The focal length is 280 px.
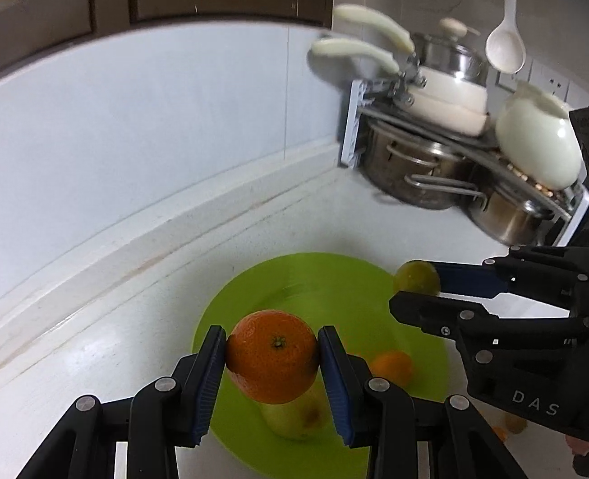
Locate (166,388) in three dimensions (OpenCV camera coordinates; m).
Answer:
(-0.038, 0.044, 0.068)

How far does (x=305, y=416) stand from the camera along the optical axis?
0.467ft

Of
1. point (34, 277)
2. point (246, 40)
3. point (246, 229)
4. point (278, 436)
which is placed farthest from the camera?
point (246, 229)

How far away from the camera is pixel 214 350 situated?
9.4 centimetres

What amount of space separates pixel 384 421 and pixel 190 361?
0.067 meters

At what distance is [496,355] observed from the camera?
0.074m

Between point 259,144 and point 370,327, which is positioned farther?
point 259,144

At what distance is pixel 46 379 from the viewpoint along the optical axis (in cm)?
16.0

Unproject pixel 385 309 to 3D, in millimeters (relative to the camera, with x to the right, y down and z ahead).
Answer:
(89, 67, 253)

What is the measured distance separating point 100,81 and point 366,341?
1.080 feet

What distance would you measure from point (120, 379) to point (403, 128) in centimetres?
46.2

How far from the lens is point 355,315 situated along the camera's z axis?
253 mm

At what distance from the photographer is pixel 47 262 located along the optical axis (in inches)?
7.56

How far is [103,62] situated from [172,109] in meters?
0.090

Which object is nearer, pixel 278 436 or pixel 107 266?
pixel 278 436

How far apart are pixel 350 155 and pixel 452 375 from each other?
1.240ft

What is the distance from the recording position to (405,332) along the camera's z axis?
0.764 feet

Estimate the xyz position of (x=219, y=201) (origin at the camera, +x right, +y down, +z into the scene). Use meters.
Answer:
(-0.091, -0.048, 0.328)

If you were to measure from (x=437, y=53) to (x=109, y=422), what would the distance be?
0.491 meters

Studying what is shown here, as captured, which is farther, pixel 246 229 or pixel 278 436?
pixel 246 229

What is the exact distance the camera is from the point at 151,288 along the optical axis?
262 mm

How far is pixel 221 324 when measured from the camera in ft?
0.728

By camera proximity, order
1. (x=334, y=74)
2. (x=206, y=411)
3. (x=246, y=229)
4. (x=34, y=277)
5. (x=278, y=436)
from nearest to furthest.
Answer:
1. (x=206, y=411)
2. (x=278, y=436)
3. (x=34, y=277)
4. (x=246, y=229)
5. (x=334, y=74)
